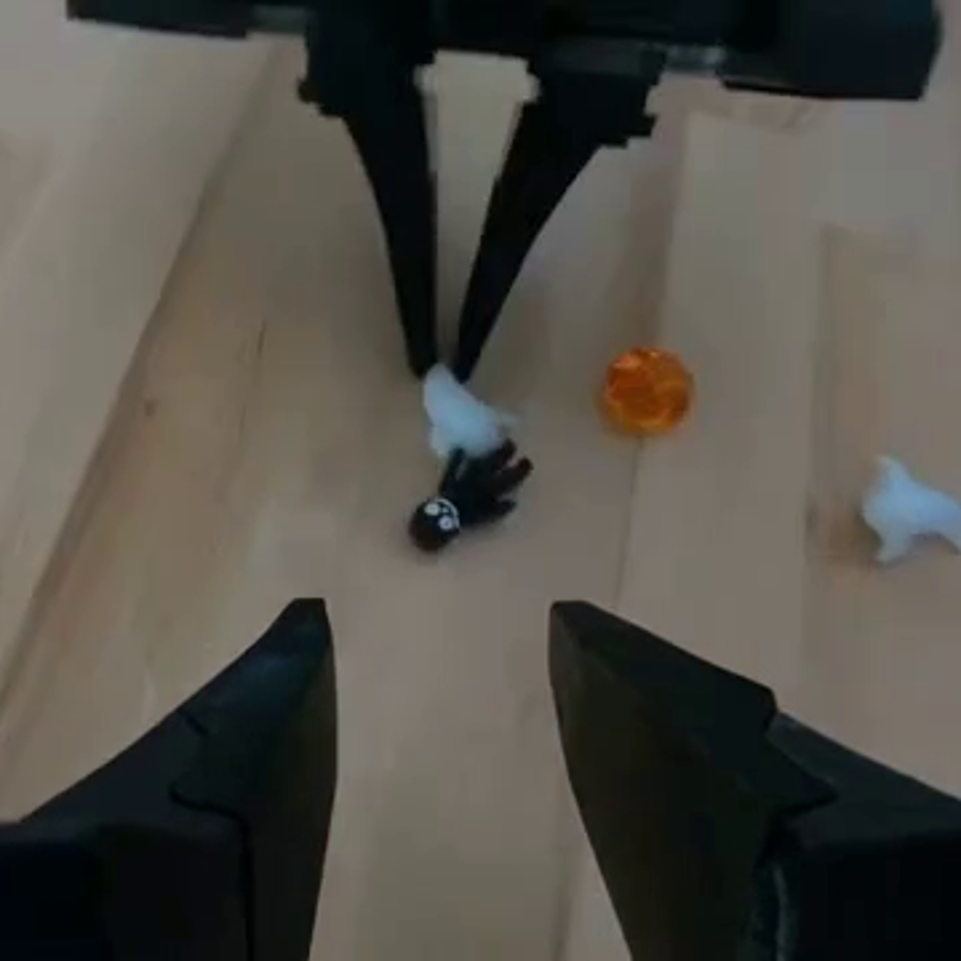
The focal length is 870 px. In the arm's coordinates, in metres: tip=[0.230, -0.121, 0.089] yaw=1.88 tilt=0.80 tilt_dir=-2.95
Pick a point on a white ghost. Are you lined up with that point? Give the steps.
White ghost: pixel (911, 511)
Spot straight below the gripper: (373, 755)
Gap right in the picture ≈ 0.140 m
Gap up in the picture ≈ 0.061 m
Picture right, in the arm's axes = (cos(yaw), sin(yaw)) = (cos(1.88), sin(1.88)) = (-0.304, 0.953)
Picture up, in the arm's axes = (-sin(yaw), cos(yaw)) = (-0.953, -0.304)
Move = gap right × picture right + gap up × picture up = 0.140 × (-0.304, 0.953) + 0.061 × (-0.953, -0.304) = (-0.101, 0.115) m
Goal = tip + move = (0.230, -0.121) + (-0.101, 0.115) = (0.129, -0.006) m
Length of the move = √((-0.101)² + 0.115²) = 0.153 m
Lined up (within 0.02 m)? 0.153 ≥ 0.02, so no
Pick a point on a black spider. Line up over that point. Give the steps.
Black spider: pixel (484, 479)
Spot straight below the gripper: (373, 755)
Gap right in the picture ≈ 0.028 m
Gap up in the picture ≈ 0.067 m
Picture right, in the arm's axes = (cos(yaw), sin(yaw)) = (cos(1.88), sin(1.88)) = (-0.304, 0.953)
Picture up, in the arm's axes = (-sin(yaw), cos(yaw)) = (-0.953, -0.304)
Move = gap right × picture right + gap up × picture up = 0.028 × (-0.304, 0.953) + 0.067 × (-0.953, -0.304) = (-0.072, 0.006) m
Goal = tip + move = (0.230, -0.121) + (-0.072, 0.006) = (0.158, -0.115) m
Length of the move = √((-0.072)² + 0.006²) = 0.072 m
Lined up to begin with (within 0.02 m)? 0.072 ≥ 0.02, so no
